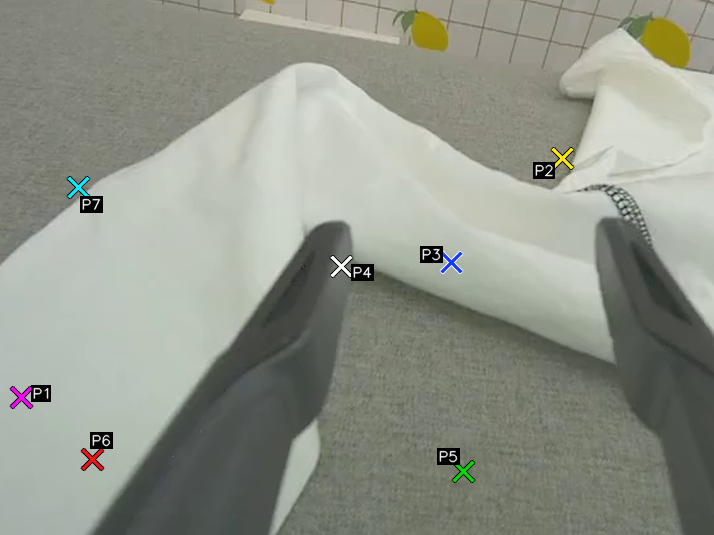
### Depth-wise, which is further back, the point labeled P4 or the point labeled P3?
The point labeled P3.

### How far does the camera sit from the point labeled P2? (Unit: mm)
Approx. 280 mm.

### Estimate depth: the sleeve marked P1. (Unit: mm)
Approx. 176 mm.

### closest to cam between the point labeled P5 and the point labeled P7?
The point labeled P5.

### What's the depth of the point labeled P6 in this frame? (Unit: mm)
Approx. 166 mm.

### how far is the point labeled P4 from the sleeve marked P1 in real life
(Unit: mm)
Approx. 116 mm.

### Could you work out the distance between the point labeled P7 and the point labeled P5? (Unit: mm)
Approx. 166 mm.

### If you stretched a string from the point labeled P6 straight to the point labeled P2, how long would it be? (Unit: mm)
Approx. 218 mm.

